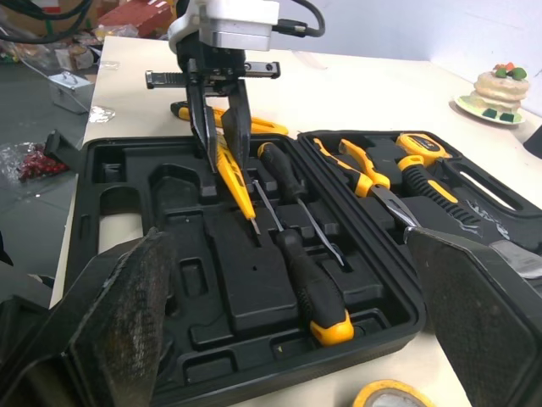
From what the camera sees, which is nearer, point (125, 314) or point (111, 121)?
point (125, 314)

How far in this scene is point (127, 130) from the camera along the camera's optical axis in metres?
0.36

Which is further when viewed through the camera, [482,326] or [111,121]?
[111,121]

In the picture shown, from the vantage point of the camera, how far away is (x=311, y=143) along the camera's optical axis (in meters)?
0.35

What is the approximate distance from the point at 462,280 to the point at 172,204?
223mm

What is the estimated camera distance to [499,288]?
62 millimetres

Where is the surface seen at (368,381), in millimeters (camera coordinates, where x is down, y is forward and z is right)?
(98, 180, 55)

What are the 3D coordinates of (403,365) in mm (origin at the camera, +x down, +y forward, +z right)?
(93, 189, 78)

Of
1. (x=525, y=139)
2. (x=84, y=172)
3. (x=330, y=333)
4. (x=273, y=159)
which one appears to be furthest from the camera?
(x=525, y=139)

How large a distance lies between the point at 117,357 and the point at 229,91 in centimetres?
25.8

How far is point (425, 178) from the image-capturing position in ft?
1.02

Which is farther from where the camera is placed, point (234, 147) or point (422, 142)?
point (422, 142)

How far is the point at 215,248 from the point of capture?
0.22 meters

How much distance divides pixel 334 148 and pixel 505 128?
389 millimetres

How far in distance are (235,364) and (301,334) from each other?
41 millimetres

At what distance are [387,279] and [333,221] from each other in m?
0.06

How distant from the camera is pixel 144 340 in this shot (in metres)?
0.07

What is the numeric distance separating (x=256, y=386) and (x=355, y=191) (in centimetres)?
18.9

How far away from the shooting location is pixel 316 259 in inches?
8.90

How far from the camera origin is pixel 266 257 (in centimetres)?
21.7

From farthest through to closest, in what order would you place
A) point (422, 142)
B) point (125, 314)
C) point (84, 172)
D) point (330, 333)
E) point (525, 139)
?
point (525, 139)
point (422, 142)
point (84, 172)
point (330, 333)
point (125, 314)

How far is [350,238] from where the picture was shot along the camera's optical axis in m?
0.24

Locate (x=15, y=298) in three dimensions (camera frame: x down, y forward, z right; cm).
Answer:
(4.1, 14.3, -10.9)
